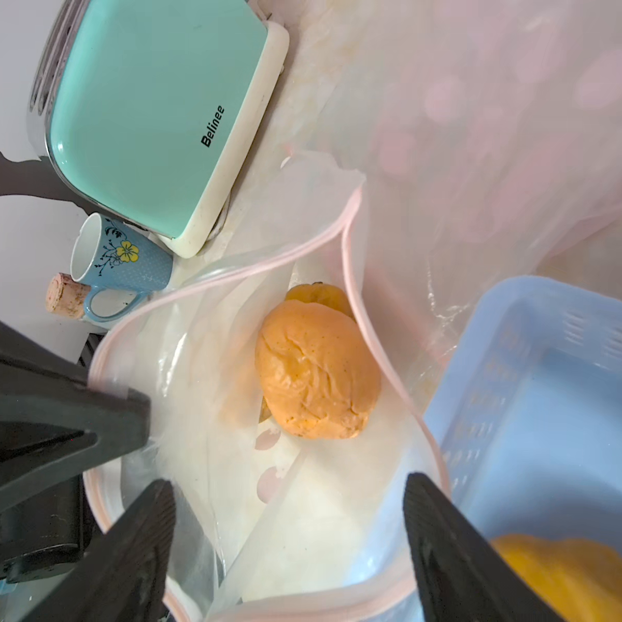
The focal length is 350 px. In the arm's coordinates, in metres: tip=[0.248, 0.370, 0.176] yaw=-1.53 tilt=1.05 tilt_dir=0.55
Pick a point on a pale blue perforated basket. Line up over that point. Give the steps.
Pale blue perforated basket: pixel (613, 420)
Where the gripper would land: (461, 476)
Error right in the picture ≈ 0.075 m
Error up in the picture ≈ 0.026 m
Picture right, in the arm's axes = (cos(yaw), sin(yaw)) = (cos(-1.53), sin(-1.53)) = (0.041, -0.999)
Picture up, in the arm's axes = (-sin(yaw), cos(yaw)) = (0.999, 0.041)
Move = error right · picture right + error up · picture up = 0.075 · (0.041, -0.999) + 0.026 · (0.999, 0.041) = (0.029, -0.074) m
Goal = tip + move = (0.248, 0.370) + (0.029, -0.074) = (0.277, 0.296) m
Length of the move = √(0.029² + (-0.074)²) = 0.079 m
Lined up before moving (within 0.02 m)? 0.079 ≥ 0.02, so no
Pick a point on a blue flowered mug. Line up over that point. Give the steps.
Blue flowered mug: pixel (116, 257)
Where the gripper would land: (461, 476)
Error right in the picture ≈ -0.320 m
Error up in the picture ≈ 0.207 m
Picture right, in the arm's axes = (cos(yaw), sin(yaw)) = (cos(-1.53), sin(-1.53)) = (0.041, -0.999)
Picture up, in the arm's axes = (-sin(yaw), cos(yaw)) = (0.999, 0.041)
Move = error right · picture right + error up · picture up = -0.320 · (0.041, -0.999) + 0.207 · (0.999, 0.041) = (0.194, 0.328) m
Goal = tip + move = (0.248, 0.370) + (0.194, 0.328) = (0.442, 0.698) m
Length of the move = √(0.194² + 0.328²) = 0.381 m
Lined up before moving (within 0.02 m)? 0.381 ≥ 0.02, so no
